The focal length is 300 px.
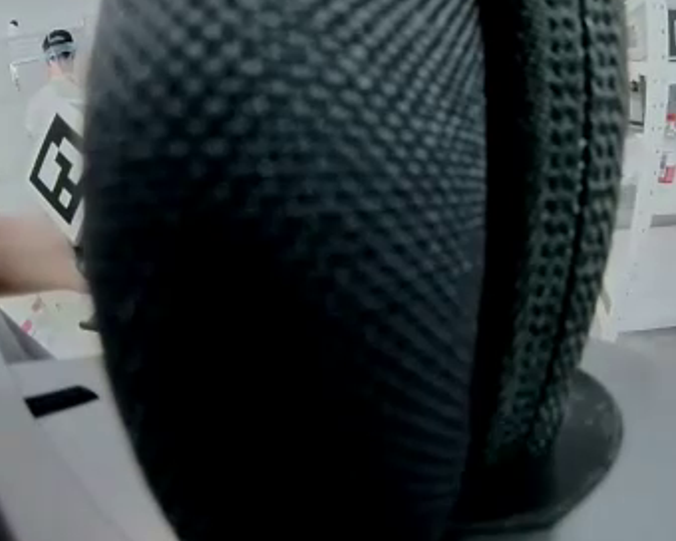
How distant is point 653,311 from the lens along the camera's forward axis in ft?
2.48

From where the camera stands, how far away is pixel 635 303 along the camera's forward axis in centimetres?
76.9

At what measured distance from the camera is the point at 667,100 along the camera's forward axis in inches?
14.28

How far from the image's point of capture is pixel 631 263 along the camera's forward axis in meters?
0.68

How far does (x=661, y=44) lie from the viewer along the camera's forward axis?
29.3 cm

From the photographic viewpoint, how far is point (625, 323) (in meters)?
0.81

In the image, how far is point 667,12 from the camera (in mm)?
236

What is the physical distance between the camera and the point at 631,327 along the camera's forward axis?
813 mm

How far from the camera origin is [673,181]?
0.49 m
